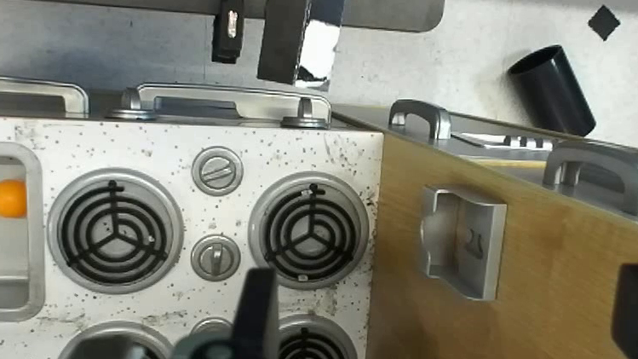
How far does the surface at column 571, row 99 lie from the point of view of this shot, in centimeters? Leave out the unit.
111.3
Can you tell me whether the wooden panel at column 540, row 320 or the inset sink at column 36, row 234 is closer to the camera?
wooden panel
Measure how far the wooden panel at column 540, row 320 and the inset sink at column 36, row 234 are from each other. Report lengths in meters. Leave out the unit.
0.504
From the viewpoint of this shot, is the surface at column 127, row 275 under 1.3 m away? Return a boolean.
true
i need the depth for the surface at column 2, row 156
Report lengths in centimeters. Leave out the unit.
67.6
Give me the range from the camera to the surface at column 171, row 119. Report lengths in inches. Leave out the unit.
26.2
